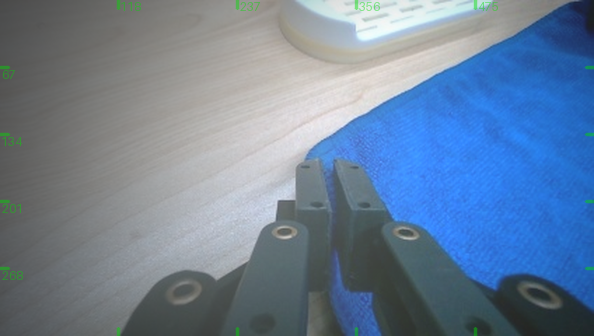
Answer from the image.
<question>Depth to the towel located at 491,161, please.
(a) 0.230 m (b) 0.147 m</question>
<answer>(b) 0.147 m</answer>
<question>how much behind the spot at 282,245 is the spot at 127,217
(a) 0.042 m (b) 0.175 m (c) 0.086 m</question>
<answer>(a) 0.042 m</answer>
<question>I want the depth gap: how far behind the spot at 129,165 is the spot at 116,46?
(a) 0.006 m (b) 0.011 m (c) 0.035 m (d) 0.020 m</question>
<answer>(c) 0.035 m</answer>
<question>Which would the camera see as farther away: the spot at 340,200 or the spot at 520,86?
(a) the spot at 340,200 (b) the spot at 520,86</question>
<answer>(b) the spot at 520,86</answer>
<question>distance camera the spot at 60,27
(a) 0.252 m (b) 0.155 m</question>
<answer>(b) 0.155 m</answer>
